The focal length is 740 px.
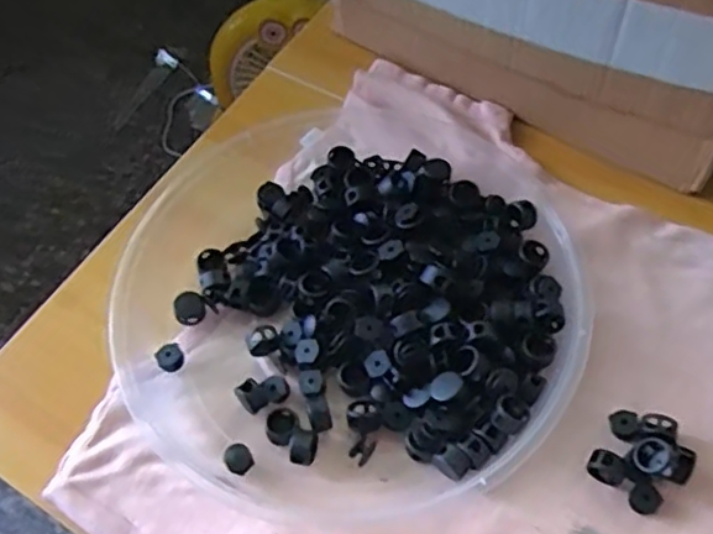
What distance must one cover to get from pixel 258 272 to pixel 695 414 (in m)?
0.23

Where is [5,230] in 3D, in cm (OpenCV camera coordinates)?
(-50.5, -5.2, 107.6)

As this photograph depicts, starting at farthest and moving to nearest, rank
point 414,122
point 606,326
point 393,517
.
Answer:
point 414,122 → point 606,326 → point 393,517

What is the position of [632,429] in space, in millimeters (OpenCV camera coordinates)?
(132, 78, 356)

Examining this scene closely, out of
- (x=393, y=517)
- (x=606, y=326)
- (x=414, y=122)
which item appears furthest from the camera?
(x=414, y=122)

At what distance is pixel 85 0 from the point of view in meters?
1.26

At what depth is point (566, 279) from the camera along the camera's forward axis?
0.38 m

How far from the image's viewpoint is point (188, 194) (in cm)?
41.3

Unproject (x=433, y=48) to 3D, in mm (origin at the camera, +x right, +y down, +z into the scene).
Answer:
(49, -139, 472)

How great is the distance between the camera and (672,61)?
37.0 cm

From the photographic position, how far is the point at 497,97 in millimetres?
462

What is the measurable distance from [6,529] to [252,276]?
2.137ft

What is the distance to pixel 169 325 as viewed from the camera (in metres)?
0.40

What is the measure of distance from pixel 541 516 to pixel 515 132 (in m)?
0.24

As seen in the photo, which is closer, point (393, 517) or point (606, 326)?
point (393, 517)

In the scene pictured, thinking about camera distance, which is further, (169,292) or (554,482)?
(169,292)

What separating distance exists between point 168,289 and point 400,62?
0.22 meters

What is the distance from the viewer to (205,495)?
356 millimetres

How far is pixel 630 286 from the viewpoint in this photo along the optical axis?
0.40m

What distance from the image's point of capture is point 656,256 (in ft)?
1.34

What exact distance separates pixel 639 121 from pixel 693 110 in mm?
32

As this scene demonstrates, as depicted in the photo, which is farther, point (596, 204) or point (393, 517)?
point (596, 204)

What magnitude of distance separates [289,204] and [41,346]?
161 mm
